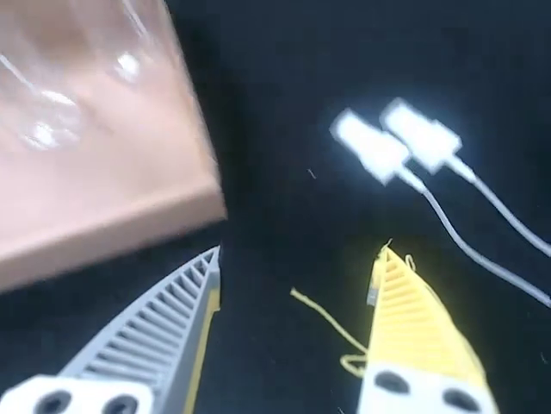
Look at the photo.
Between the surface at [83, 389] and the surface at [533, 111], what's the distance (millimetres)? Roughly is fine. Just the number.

275

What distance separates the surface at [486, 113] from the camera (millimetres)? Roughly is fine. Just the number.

241

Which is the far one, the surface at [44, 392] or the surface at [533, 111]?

surface at [533, 111]

